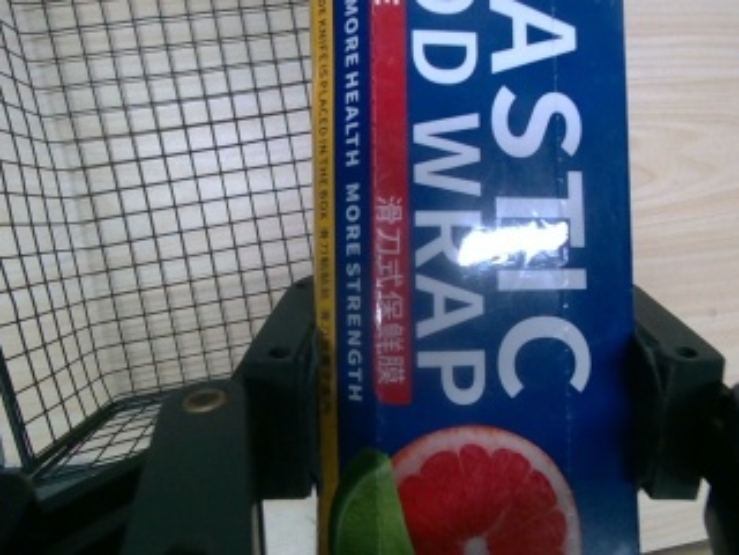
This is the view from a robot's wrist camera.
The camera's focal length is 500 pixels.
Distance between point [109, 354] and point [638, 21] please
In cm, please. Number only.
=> 34.2
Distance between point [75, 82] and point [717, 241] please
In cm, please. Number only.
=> 36.7
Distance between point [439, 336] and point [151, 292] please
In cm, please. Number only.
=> 24.2
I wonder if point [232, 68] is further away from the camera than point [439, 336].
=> yep
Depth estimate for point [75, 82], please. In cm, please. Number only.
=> 25.8
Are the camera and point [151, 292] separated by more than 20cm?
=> yep
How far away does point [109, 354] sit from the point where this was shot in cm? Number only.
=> 27.2
